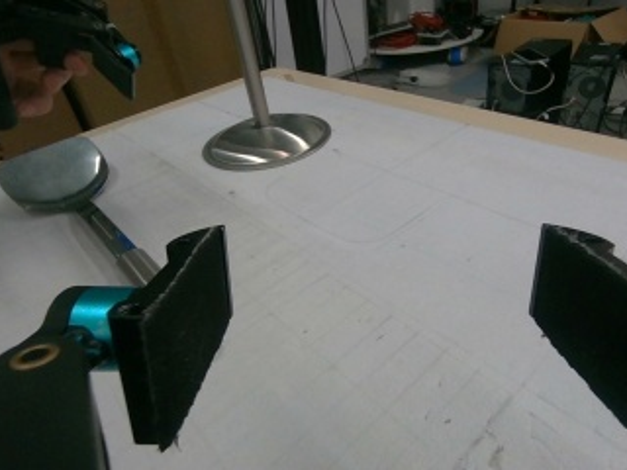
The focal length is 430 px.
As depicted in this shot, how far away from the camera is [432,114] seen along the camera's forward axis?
49.9 cm

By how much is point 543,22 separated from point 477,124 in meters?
2.150

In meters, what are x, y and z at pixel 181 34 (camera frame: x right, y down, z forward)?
(-0.412, -0.629, 1.350)

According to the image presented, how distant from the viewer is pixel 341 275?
0.286 metres

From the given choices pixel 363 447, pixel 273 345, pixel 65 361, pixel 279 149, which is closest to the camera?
pixel 65 361

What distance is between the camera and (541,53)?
4.733ft

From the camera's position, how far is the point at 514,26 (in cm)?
225.8

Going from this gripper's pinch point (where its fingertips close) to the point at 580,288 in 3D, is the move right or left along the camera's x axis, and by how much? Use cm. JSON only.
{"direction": "right", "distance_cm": 3.9}

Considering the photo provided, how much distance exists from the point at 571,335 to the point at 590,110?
1.752 m

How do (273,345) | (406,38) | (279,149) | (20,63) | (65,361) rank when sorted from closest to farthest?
(65,361), (273,345), (20,63), (279,149), (406,38)

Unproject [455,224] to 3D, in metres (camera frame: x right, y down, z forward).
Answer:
(0.106, -0.008, 0.313)

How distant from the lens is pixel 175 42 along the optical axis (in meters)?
1.347

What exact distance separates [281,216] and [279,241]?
0.119 feet

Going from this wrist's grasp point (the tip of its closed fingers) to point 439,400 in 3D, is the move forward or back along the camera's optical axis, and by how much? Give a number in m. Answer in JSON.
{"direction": "forward", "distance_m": 0.089}

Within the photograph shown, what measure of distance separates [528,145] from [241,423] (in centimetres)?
35.0

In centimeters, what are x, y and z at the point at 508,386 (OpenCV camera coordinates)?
(9.4, 7.3, 19.9)

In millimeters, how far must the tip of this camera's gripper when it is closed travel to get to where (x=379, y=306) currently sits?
153

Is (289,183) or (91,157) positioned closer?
(289,183)

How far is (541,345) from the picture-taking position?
0.704ft

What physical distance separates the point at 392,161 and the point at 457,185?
0.075 m

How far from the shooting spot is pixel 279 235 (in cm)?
33.7

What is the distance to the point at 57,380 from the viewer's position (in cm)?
5.7

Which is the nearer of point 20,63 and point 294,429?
point 294,429

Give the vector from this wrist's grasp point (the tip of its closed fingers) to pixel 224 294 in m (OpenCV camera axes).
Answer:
(-0.035, 0.005, -0.013)

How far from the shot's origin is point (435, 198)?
1.133 feet

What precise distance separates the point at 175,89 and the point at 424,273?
132.6cm

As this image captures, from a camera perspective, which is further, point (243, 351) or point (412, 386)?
point (243, 351)
